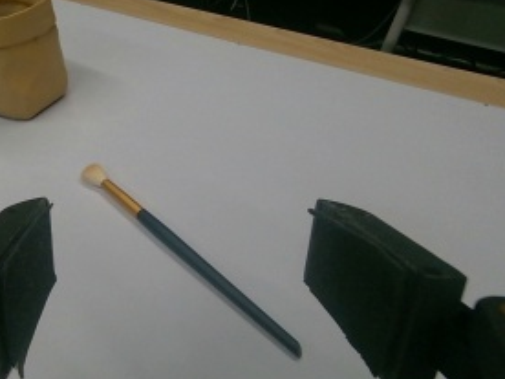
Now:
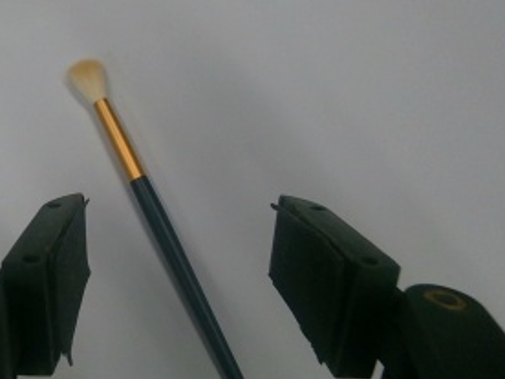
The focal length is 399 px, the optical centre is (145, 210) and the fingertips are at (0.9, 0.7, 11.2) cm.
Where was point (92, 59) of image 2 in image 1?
[94, 165]
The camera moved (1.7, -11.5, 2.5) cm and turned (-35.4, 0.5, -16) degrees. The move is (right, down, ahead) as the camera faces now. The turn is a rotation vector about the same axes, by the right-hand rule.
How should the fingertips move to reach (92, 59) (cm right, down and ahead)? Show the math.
In image 1: (94, 165)
Lens distortion: small
With the camera's turn undone = (94, 165) rotated by (35.4, -0.5, 16) degrees = (135, -164)
Disparity in y = -164 - 59 = -223 px
Pixels from centre = -164 - 210 = -374 px
Depth = (focal length · move down - pixels from centre · move ahead) / disparity = (399 · (-11.5) - (-374) · 2.5) / (-223) = (-4588.5 - (-935)) / (-223) = -3653.5 / (-223) = 16.4 cm
Right of the camera = (x - centre x) · depth / focal length = (92 - 145) · 16.4 / 399 = -2.2 cm
Down from the camera = (y - centre y) · depth / focal length = (59 - 210) · 16.4 / 399 = -6.2 cm
From the fingertips = (right, down, depth) - fingertips = (-2.2, -6.2, 16.4) - (0.9, 0.7, 11.2) = (-3.1, -6.9, 5.2) cm
Would the fingertips close on that exact spot? no
